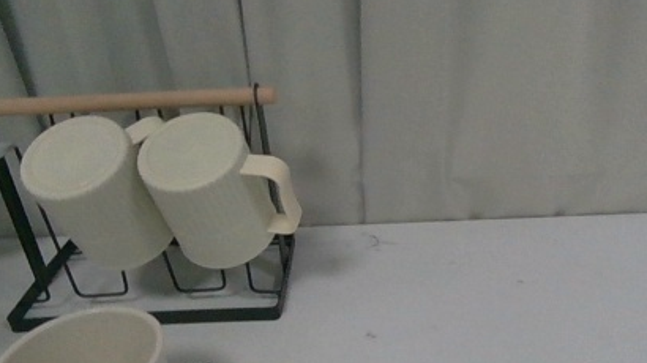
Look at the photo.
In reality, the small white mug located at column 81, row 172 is 6.7 centimetres wide.
